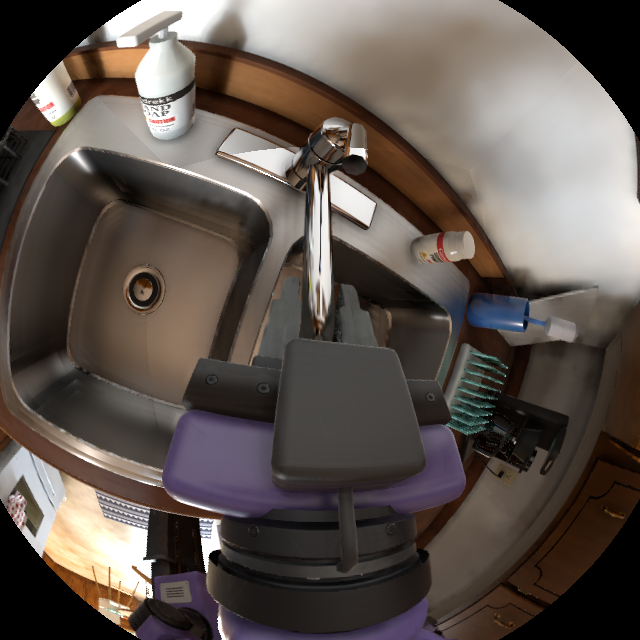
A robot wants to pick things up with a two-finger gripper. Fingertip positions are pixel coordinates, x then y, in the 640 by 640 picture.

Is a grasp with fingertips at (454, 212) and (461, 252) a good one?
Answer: No

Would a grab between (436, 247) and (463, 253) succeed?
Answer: Yes

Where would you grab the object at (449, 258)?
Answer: [[446, 224], [453, 267]]

